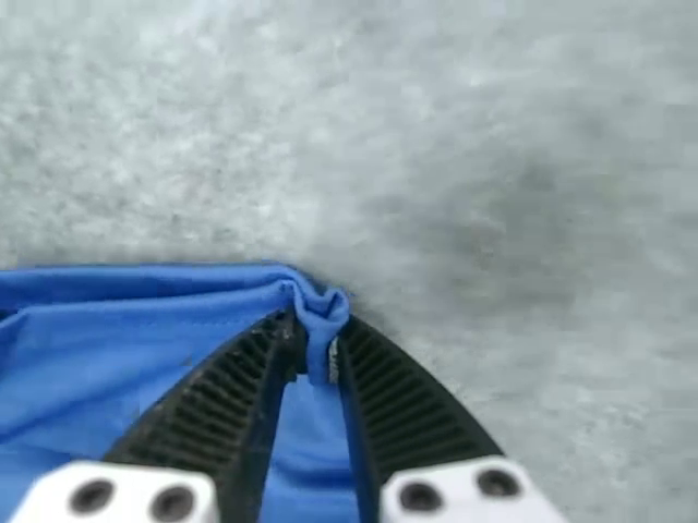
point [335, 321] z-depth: 11.9 centimeters
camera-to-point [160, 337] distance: 12.7 centimeters
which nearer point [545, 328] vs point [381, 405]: Point [381, 405]
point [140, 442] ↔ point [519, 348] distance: 9.1 centimeters
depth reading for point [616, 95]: 9.0 centimeters
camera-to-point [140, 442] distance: 8.5 centimeters
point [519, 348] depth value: 12.8 centimeters
